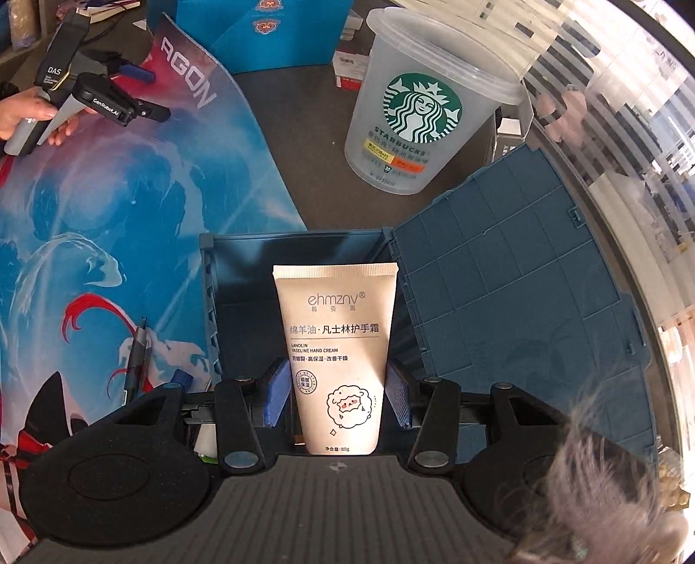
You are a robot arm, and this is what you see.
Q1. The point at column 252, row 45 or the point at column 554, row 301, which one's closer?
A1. the point at column 554, row 301

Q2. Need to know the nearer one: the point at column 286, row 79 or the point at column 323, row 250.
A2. the point at column 323, row 250

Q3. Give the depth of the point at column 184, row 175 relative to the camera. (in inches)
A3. 11.4 inches

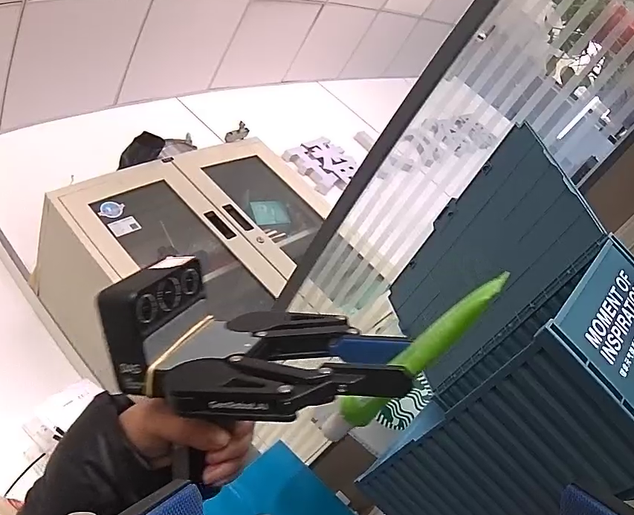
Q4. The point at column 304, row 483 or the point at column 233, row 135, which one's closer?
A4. the point at column 304, row 483

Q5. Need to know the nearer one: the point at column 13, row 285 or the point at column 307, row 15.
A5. the point at column 13, row 285

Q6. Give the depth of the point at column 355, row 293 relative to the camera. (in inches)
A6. 32.1 inches

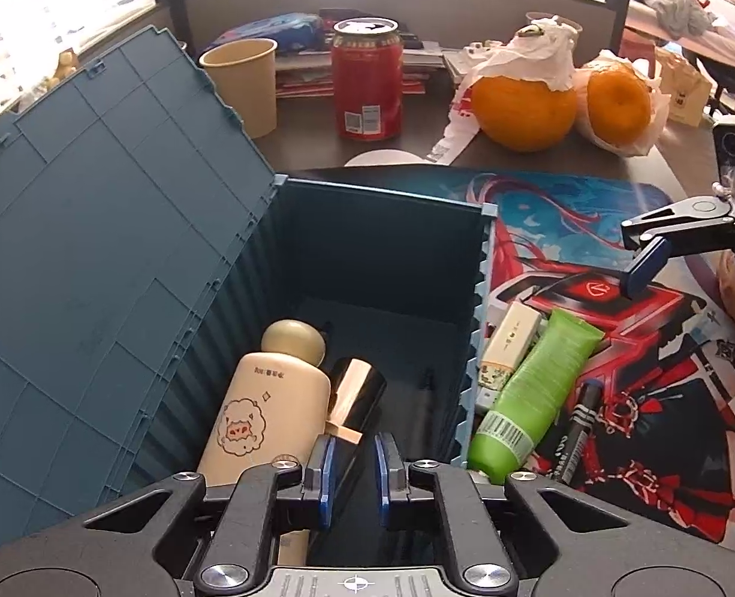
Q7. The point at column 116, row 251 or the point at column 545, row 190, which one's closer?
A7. the point at column 116, row 251

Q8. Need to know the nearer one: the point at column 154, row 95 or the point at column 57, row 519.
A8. the point at column 57, row 519

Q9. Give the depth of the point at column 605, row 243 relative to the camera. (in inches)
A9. 13.0 inches

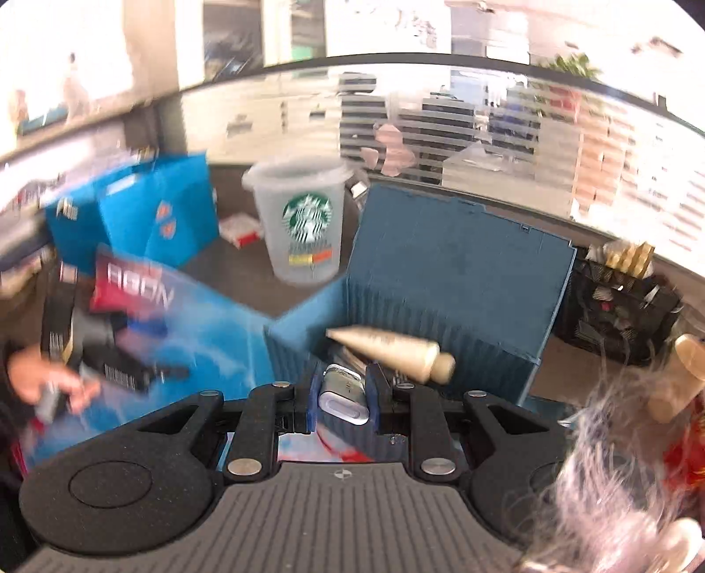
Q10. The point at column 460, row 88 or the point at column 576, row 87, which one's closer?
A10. the point at column 576, row 87

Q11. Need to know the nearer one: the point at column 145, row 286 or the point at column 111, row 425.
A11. the point at column 111, row 425

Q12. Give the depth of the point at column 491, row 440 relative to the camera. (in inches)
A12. 2.4 inches

